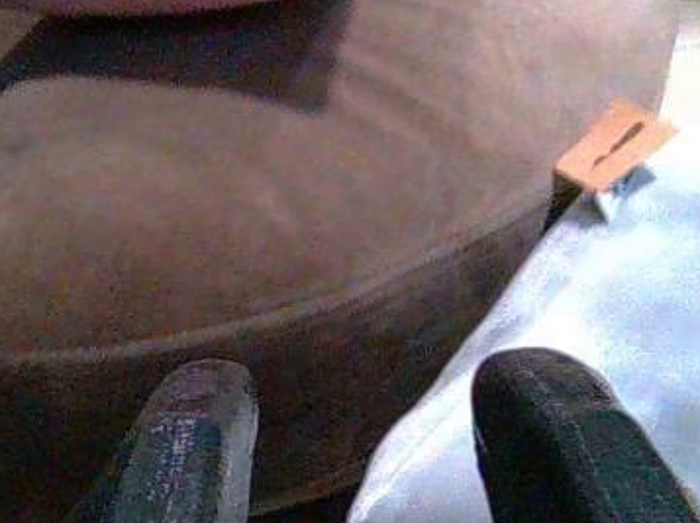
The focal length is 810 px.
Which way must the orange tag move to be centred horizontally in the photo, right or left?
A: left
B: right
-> A
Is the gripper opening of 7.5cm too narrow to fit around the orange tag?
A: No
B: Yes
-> A
